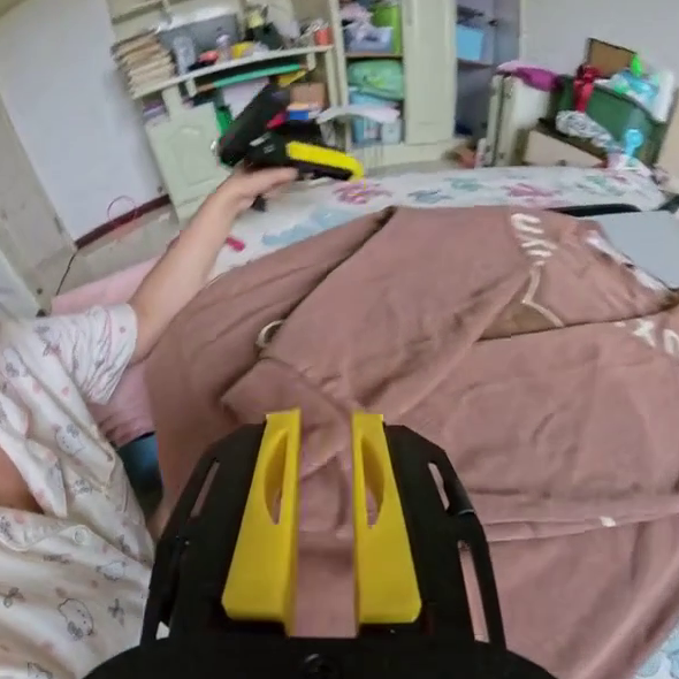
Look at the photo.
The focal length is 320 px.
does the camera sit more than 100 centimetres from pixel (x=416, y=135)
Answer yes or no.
Yes.
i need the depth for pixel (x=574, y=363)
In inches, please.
Around 14.6 inches.
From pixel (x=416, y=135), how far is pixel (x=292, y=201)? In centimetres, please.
That's roughly 283.4 centimetres.
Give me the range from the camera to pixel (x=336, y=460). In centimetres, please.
It's 28.9 centimetres away.
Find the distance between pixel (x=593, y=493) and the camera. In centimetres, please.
Estimated at 24.7 centimetres.
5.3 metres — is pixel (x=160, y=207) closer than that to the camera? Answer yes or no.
Yes.
